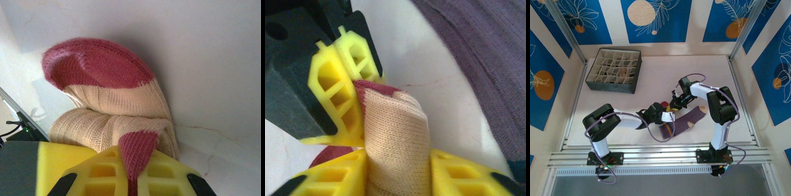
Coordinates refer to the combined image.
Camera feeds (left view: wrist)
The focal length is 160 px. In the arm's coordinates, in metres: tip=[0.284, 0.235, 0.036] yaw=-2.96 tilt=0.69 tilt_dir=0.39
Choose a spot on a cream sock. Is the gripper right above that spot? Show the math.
Cream sock: at (110, 126)
Going straight down, the gripper lands at: (154, 131)
Offset right in the picture ≈ -0.020 m
Offset up in the picture ≈ 0.010 m
Picture right, in the arm's axes = (cos(yaw), sin(yaw)) = (cos(-2.96), sin(-2.96)) = (-0.984, -0.181)
Picture up, in the arm's axes = (-sin(yaw), cos(yaw)) = (0.181, -0.984)
Move = offset right × picture right + offset up × picture up = -0.020 × (-0.984, -0.181) + 0.010 × (0.181, -0.984) = (0.021, -0.006) m
Target = tip + move = (0.284, 0.235) + (0.021, -0.006) = (0.305, 0.229) m
Distance to move = √(0.021² + (-0.006)²) = 0.022 m
Lined up (within 0.02 m)? 0.022 ≥ 0.02, so no
